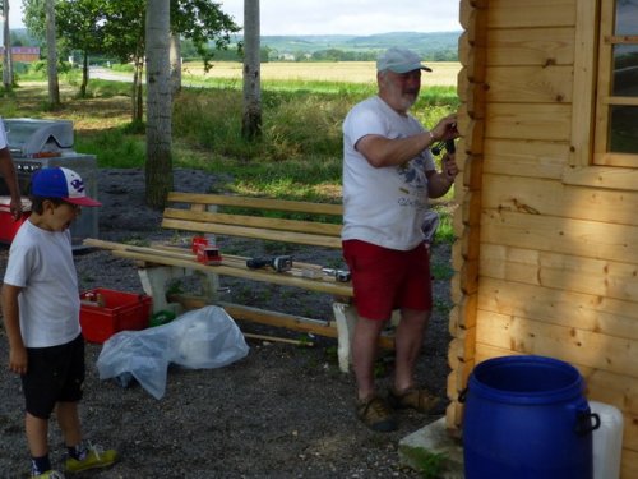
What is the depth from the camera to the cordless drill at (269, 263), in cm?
625.0
